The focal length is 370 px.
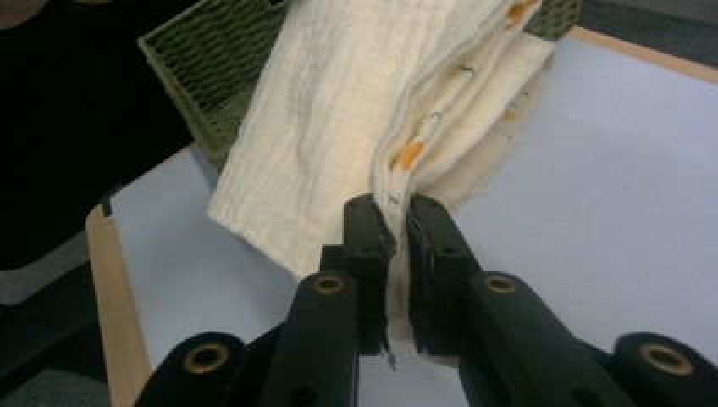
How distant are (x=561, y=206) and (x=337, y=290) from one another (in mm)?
262

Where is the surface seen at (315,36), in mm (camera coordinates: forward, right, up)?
(172, -20, 78)

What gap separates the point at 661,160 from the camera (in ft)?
0.91

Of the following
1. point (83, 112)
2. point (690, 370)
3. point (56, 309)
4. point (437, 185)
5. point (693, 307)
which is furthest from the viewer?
point (83, 112)

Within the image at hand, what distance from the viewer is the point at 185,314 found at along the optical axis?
0.31 m

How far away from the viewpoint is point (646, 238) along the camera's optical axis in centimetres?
24.8

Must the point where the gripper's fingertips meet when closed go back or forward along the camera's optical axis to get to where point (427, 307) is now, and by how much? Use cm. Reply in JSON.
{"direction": "back", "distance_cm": 3.4}

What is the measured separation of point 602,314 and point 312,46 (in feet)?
0.76

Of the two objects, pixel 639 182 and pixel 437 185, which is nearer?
pixel 437 185

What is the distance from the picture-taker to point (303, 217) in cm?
14.4

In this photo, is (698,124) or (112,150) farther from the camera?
(112,150)

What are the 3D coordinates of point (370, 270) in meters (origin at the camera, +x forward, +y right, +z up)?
(0.077, 0.002, -0.014)

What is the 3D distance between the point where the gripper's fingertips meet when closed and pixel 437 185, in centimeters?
2.6

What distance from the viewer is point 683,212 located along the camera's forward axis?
0.25m

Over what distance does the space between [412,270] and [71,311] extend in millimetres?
446

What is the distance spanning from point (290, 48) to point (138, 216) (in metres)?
0.32

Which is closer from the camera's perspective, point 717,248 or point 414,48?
point 414,48

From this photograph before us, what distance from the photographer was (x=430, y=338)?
0.256 feet

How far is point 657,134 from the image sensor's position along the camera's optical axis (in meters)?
0.29

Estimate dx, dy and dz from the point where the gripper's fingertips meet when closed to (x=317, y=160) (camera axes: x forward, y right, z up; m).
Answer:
(0.035, -0.025, 0.024)

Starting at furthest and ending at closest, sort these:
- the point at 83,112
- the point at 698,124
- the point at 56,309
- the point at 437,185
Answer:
the point at 83,112 > the point at 56,309 > the point at 698,124 > the point at 437,185

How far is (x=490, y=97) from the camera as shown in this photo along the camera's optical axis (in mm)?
120

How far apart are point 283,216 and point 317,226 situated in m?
0.02

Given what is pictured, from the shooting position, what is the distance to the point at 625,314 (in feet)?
0.74

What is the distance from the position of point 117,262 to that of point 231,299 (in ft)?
0.53

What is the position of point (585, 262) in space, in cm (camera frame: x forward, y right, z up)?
(25.0, 15.5, -4.0)

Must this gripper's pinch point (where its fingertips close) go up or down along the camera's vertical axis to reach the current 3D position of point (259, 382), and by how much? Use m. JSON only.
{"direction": "down", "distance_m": 0.023}
